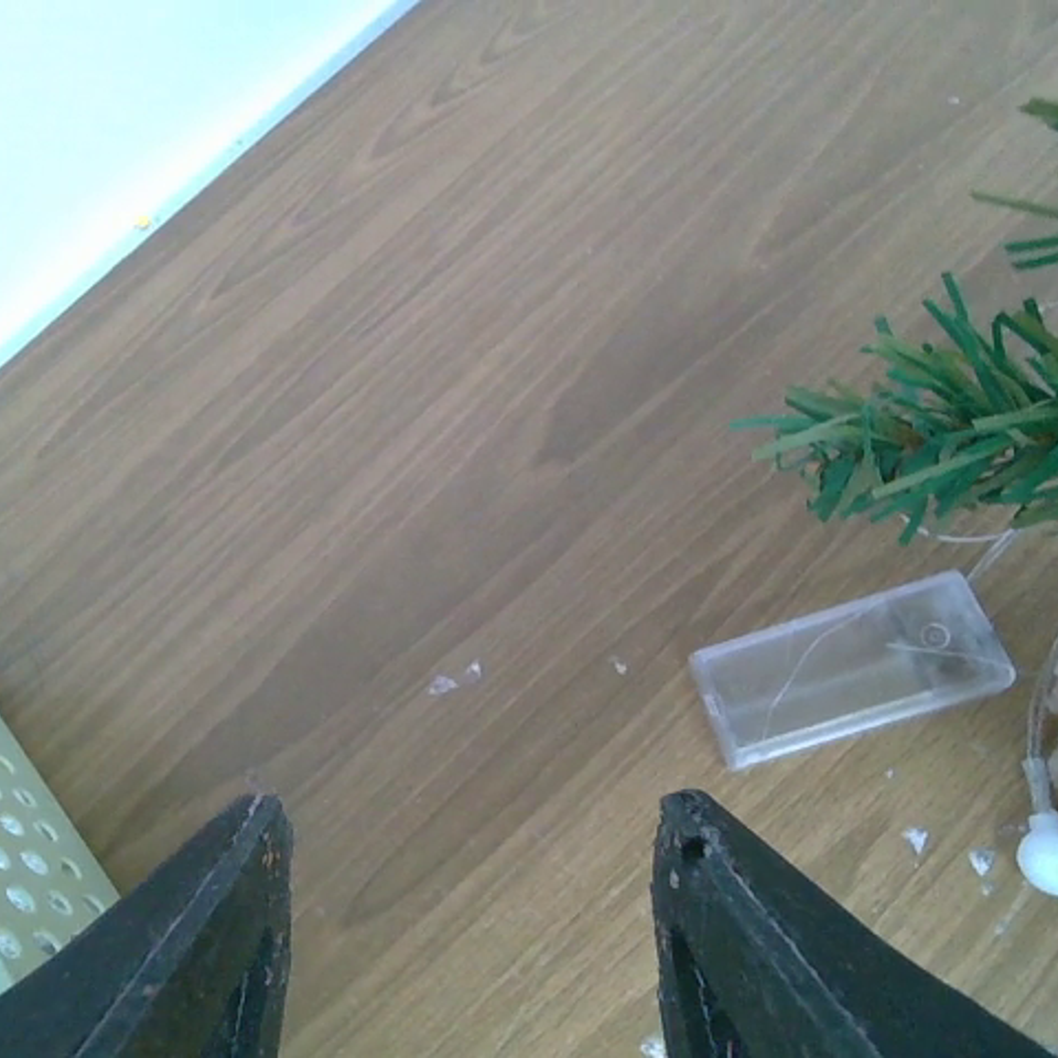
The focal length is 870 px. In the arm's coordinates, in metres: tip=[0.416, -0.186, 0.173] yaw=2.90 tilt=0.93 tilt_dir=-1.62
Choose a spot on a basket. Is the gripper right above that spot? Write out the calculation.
Basket: at (16, 880)
Where the gripper would land: (618, 914)
Offset right in the image ≈ -0.152 m
Offset up in the image ≈ 0.009 m
Image right, in the arm's axes = (cos(yaw), sin(yaw)) = (cos(2.90), sin(2.90)) = (-0.971, 0.239)
Image up, in the arm's axes = (-sin(yaw), cos(yaw)) = (-0.239, -0.971)
Move = offset right × image right + offset up × image up = -0.152 × (-0.971, 0.239) + 0.009 × (-0.239, -0.971) = (0.145, -0.045) m
Target = tip + move = (0.416, -0.186) + (0.145, -0.045) = (0.561, -0.231) m
Length of the move = √(0.145² + (-0.045)²) = 0.152 m
Lined up (within 0.02 m)? 0.152 ≥ 0.02, so no
